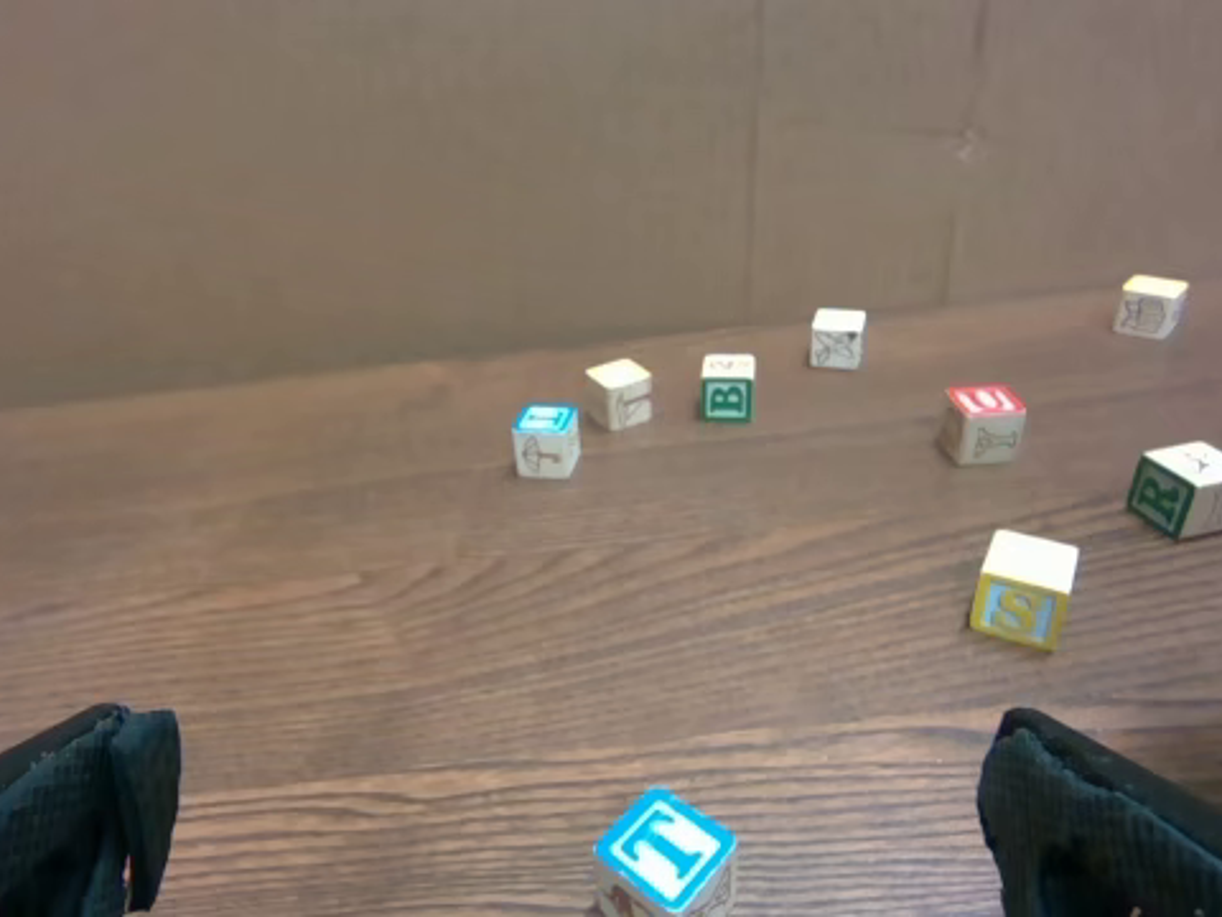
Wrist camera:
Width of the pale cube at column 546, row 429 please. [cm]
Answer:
3.5 cm
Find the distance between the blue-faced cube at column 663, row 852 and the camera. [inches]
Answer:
9.0 in
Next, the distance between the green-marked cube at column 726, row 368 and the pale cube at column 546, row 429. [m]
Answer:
0.123 m
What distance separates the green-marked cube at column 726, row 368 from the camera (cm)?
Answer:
49.4 cm
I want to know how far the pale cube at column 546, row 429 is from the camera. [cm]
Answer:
45.0 cm
